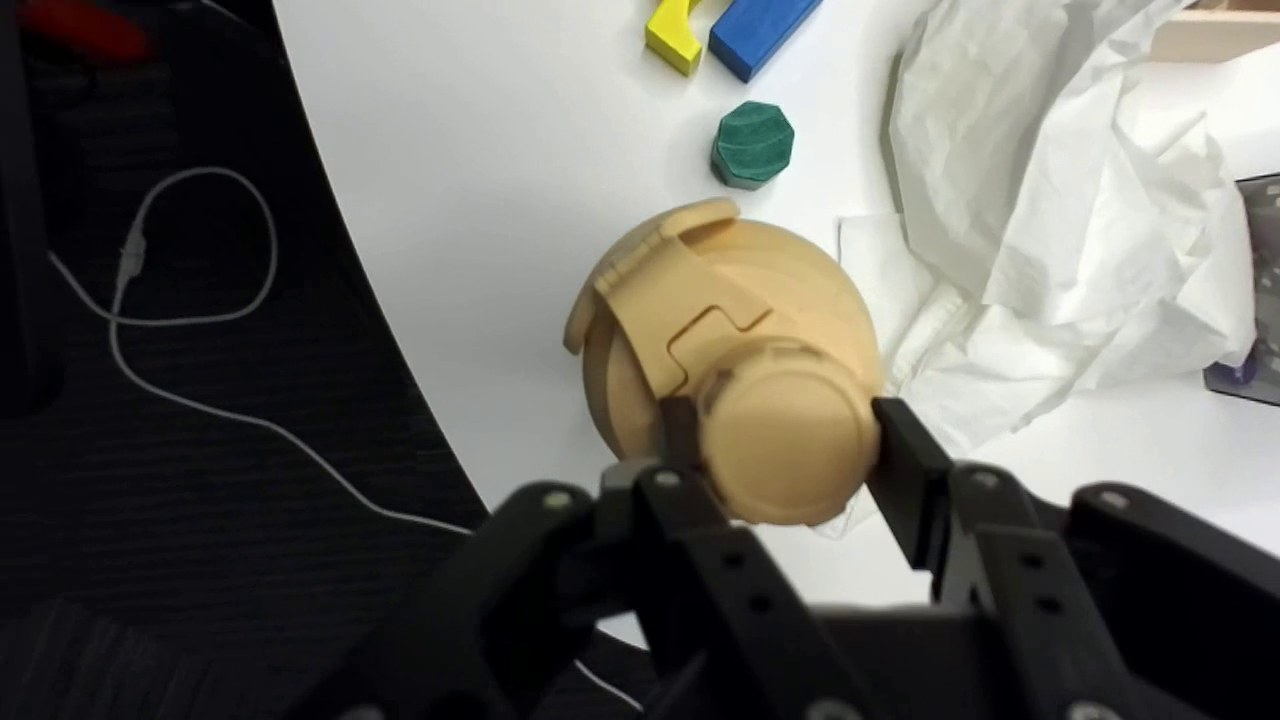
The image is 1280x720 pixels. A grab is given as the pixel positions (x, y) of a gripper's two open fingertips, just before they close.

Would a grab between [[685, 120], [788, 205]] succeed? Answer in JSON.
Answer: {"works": true}

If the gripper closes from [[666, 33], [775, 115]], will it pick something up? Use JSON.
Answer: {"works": false, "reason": "finger_hits_object"}

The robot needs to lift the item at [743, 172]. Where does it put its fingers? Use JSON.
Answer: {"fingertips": [[708, 108], [788, 189]]}

